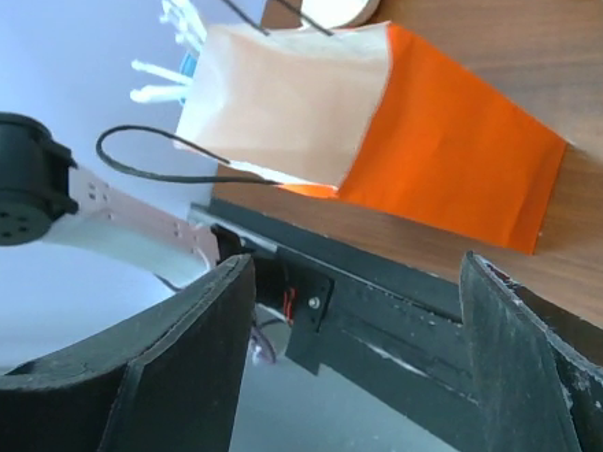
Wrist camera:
Query: how far forward must the claw go to be level with the orange paper bag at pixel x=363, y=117
(in cm)
Result: 15.9 cm
Query: distance left right from fingers to the orange paper bag in cm?
Result: 0.3 cm right
